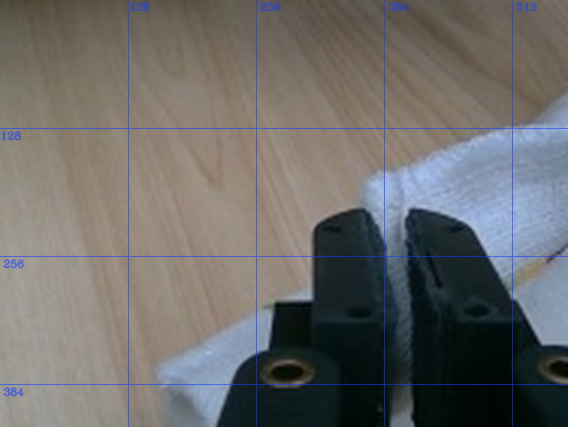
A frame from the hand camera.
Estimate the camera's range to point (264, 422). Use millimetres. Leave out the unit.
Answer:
63
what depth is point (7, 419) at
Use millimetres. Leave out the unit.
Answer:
162
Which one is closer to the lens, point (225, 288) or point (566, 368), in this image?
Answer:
point (566, 368)
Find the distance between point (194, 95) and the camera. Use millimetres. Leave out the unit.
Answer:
231
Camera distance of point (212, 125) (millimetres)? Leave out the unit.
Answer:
223
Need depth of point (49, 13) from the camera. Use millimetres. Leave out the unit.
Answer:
247
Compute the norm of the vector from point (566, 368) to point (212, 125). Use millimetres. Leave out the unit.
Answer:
170
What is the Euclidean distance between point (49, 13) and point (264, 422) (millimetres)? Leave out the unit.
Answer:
223
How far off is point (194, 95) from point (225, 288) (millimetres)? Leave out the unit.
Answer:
77
